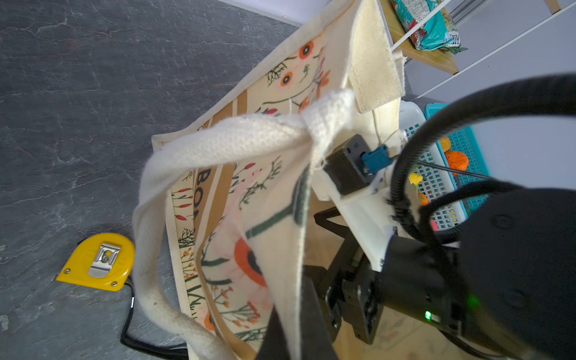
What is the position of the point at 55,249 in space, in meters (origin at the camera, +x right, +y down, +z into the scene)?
(-0.266, 0.076, 0.228)

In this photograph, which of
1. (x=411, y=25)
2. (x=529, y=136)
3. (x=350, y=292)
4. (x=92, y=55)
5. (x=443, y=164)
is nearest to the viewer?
(x=350, y=292)

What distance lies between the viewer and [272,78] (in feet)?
0.51

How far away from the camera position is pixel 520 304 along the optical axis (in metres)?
0.07

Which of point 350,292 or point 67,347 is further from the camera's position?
point 67,347

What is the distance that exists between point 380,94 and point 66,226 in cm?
35.9

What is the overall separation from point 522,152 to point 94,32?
1.00 meters

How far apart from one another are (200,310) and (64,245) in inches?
6.80

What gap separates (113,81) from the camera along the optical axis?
0.967 feet

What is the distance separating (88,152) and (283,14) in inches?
19.65

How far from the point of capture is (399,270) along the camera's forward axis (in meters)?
0.15

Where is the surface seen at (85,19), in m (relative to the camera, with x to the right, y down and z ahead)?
(-0.304, -0.217, 0.297)

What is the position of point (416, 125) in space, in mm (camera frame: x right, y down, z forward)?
(313, -121, 506)

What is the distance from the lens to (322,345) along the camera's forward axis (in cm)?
5.8

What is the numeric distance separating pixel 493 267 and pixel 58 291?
14.67 inches

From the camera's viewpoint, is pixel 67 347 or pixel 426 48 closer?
pixel 67 347

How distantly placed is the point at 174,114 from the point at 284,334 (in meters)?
0.35

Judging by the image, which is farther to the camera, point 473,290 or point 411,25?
point 411,25

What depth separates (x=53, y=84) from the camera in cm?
26.2

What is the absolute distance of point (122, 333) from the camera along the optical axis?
9.30 inches

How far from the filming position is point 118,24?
1.041 ft

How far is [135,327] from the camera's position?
0.24 m

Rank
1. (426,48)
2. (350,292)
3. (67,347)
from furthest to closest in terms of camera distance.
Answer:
(426,48) → (67,347) → (350,292)
